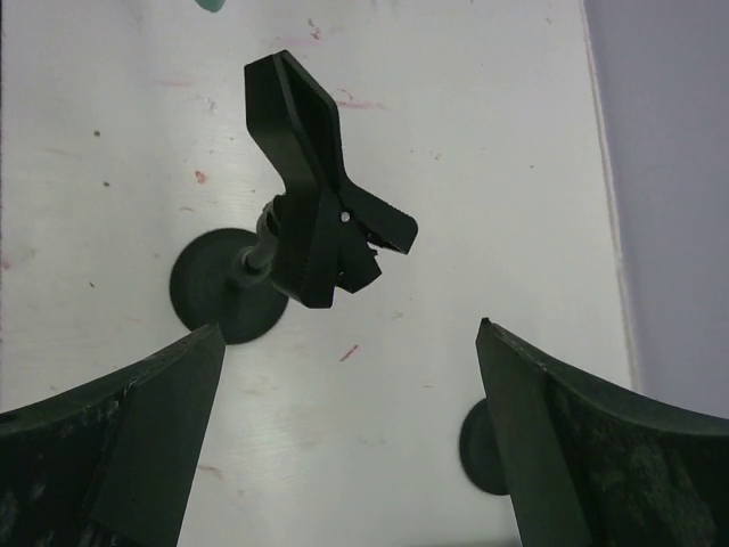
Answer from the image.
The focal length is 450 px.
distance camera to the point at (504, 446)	12.2 cm.
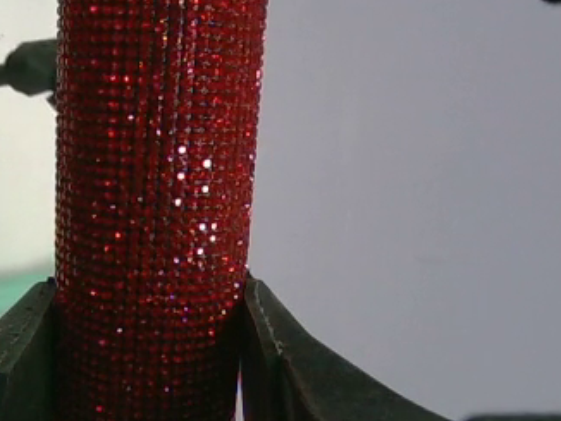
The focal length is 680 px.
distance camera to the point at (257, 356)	10.5 cm.
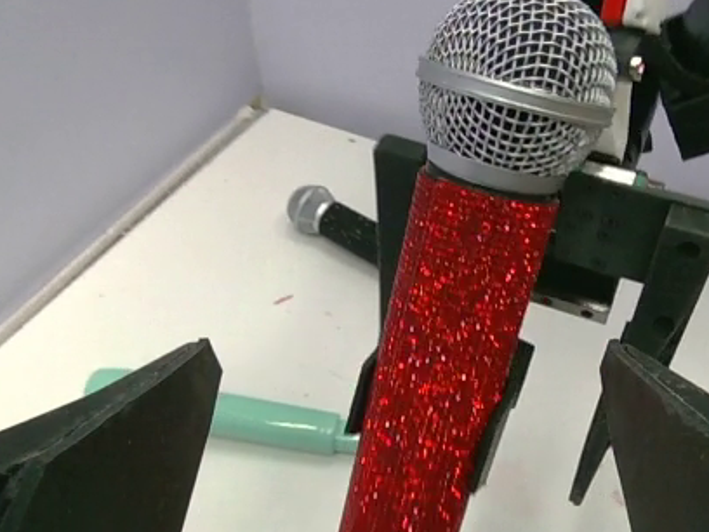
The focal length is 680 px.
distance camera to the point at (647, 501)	11.3 cm.
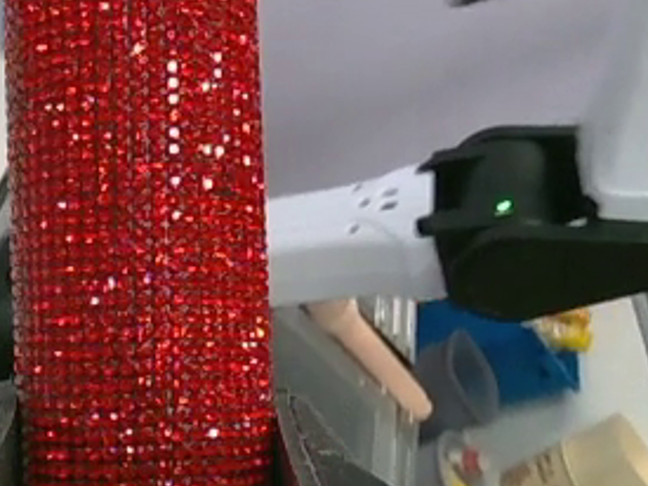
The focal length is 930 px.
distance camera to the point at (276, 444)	12.2 cm.
